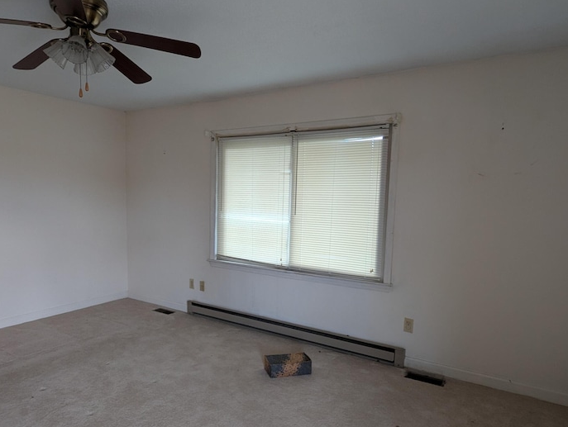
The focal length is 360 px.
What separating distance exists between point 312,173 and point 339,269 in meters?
0.92

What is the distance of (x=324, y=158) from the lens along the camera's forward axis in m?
3.30

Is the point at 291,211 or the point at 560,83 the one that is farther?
the point at 291,211

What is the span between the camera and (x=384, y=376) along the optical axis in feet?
9.08

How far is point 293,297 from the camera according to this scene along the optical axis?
3.46m

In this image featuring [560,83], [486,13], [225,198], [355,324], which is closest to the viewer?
[486,13]

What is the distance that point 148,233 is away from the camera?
4407mm

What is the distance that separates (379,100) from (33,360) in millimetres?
3544

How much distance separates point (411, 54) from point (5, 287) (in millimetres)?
4227

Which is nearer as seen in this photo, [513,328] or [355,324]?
[513,328]

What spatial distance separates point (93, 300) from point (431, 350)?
379 cm

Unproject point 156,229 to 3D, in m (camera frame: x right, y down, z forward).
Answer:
(-1.61, 0.21, 4.33)

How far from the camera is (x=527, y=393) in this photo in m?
2.59

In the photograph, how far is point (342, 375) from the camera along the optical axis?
274cm

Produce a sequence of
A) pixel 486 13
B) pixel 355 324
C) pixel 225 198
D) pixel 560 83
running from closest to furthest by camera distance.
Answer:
pixel 486 13
pixel 560 83
pixel 355 324
pixel 225 198

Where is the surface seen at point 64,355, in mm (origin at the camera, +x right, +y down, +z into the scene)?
(-1857, 1202, 2773)

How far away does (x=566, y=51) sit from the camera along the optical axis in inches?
99.1

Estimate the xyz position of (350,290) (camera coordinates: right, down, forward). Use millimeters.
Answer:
(582, 699, 3193)

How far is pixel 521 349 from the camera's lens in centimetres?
261

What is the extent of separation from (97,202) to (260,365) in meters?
2.90

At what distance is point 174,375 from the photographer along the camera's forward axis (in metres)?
2.57

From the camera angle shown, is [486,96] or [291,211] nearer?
[486,96]

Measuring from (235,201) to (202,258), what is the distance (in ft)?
2.62
